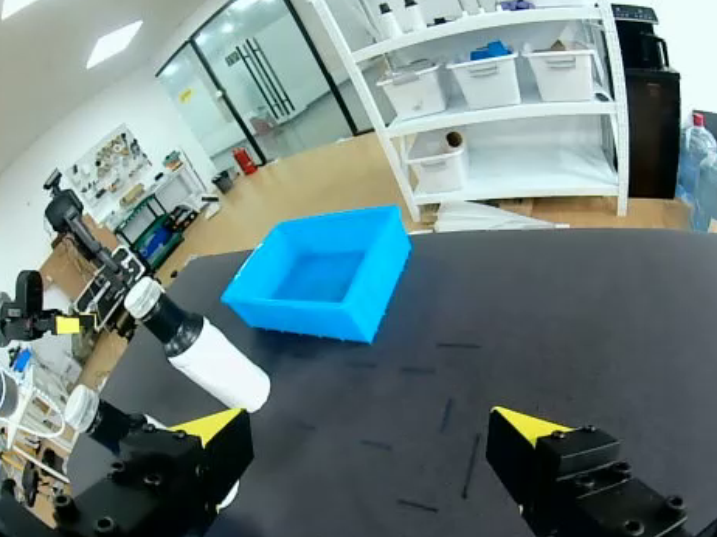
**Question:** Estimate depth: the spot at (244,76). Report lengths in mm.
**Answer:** About 3449 mm from the camera.

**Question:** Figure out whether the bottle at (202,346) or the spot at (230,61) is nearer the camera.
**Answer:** The bottle at (202,346) is in front.

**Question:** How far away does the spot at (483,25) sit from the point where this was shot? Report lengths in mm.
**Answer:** The spot at (483,25) sits about 972 mm away.

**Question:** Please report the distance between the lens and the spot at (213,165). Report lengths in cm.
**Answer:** About 472.2 cm from the camera.

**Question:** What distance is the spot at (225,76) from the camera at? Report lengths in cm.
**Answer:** Roughly 350.1 cm.

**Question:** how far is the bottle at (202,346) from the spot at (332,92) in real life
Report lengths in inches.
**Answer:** Estimated: 142.6 in.

